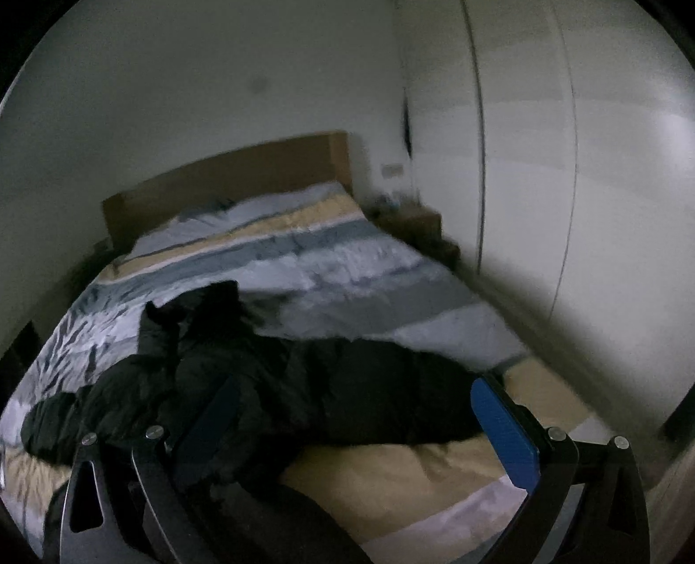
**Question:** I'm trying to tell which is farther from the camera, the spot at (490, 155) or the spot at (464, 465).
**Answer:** My answer is the spot at (490, 155).

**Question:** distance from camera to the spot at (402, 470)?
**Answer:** I'd say 274mm.

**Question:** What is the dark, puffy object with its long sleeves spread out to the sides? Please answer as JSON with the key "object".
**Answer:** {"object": "jacket"}

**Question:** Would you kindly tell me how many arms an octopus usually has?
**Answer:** An octopus usually has eight arms.

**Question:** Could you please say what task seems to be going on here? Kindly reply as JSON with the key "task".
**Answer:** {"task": "handling or folding a garment"}

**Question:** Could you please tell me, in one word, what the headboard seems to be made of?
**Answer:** Wood

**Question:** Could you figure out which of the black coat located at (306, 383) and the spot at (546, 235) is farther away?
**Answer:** the spot at (546, 235)

